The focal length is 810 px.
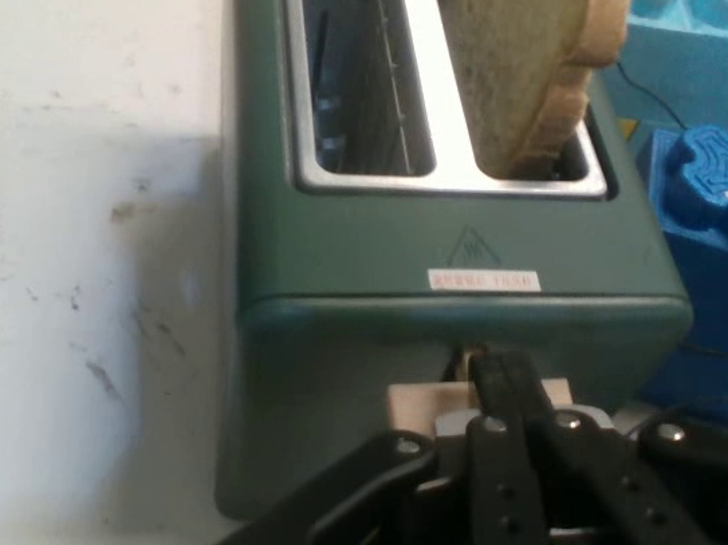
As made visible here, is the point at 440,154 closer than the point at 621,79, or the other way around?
the point at 440,154

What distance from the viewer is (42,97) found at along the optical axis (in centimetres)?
43.4

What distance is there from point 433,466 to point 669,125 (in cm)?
107.1

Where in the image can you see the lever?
(418,406)

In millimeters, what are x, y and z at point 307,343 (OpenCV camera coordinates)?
(-15, 18, 209)

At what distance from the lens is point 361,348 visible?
0.21 metres

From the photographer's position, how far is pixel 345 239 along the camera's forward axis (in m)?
0.21

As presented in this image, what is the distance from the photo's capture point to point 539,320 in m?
0.21

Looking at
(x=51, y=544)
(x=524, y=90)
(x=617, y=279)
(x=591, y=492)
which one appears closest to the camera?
(x=591, y=492)

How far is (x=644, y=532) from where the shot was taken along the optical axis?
105mm

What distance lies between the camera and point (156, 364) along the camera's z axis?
354mm

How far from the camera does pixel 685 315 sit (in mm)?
224

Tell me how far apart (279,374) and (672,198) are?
68.2cm

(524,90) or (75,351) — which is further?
(75,351)

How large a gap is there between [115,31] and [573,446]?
0.42 metres

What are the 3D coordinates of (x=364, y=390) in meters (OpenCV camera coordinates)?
(0.000, 0.034, 0.233)

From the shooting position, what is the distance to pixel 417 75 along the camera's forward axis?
0.851ft

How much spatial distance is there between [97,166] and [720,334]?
68.8 cm
